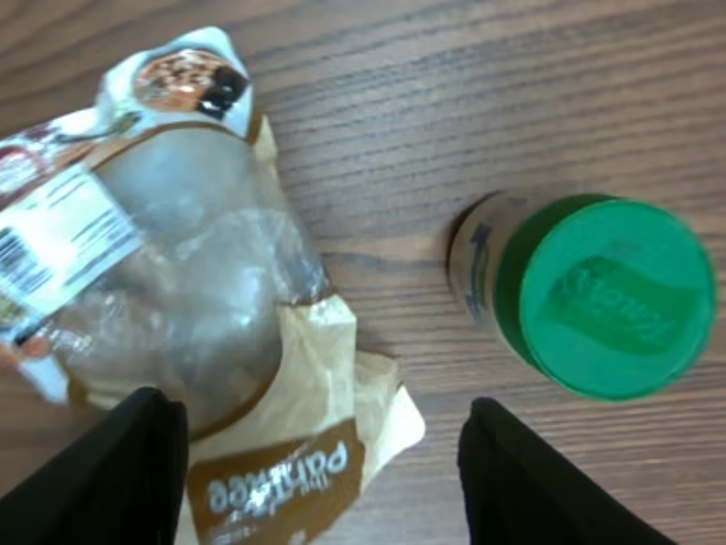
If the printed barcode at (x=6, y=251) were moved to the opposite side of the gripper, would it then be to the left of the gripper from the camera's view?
No.
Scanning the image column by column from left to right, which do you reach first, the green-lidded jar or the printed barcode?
The printed barcode.
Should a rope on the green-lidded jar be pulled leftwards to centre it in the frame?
Yes.
